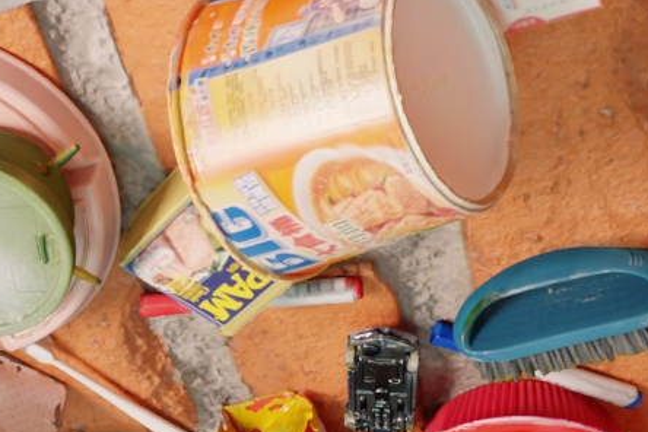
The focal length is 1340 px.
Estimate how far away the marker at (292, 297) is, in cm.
84.9
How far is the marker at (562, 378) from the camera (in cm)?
86.2
